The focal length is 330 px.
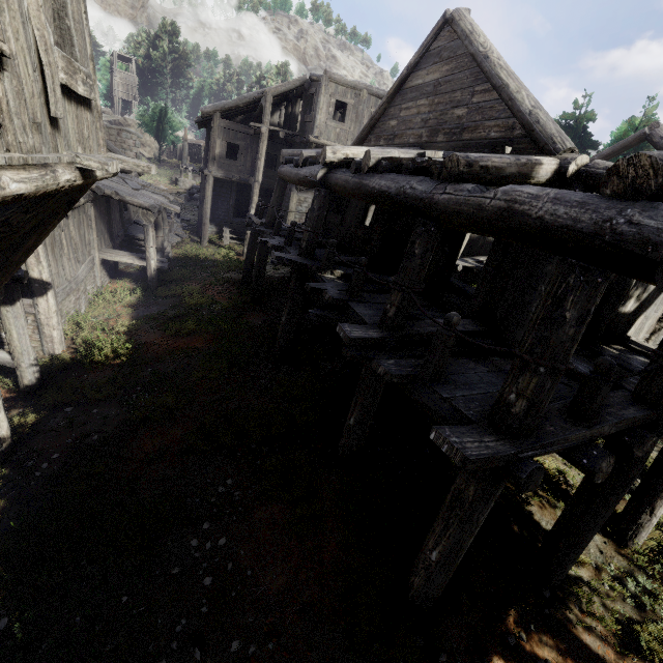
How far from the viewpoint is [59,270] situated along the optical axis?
1078cm

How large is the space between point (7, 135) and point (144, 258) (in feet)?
45.8

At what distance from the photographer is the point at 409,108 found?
9211 mm

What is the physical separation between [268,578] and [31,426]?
6.72 metres

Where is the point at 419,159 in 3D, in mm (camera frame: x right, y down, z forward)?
(1428, -2813, 5406)

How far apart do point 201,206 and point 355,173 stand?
64.3 ft

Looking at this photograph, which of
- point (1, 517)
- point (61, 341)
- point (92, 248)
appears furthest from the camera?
point (92, 248)

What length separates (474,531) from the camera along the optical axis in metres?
3.80

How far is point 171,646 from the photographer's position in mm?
3949

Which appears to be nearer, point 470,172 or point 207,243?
point 470,172

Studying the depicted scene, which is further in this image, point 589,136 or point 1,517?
point 589,136

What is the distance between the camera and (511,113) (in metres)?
6.26

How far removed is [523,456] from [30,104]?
5.44 metres

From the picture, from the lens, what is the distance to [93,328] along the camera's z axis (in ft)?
37.6

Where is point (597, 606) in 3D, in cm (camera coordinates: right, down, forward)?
(410, 424, 511)

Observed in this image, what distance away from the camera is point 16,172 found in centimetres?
260

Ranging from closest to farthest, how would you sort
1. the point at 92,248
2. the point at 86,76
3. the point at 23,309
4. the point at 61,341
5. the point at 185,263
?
the point at 86,76 < the point at 23,309 < the point at 61,341 < the point at 92,248 < the point at 185,263

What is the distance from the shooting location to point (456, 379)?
14.8 feet

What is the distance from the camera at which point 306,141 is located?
1822 cm

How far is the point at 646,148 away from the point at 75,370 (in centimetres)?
2930

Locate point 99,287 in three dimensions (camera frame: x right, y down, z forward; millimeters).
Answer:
(-10106, -1922, 14469)

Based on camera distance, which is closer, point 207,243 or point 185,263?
point 185,263

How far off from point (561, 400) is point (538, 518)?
327cm
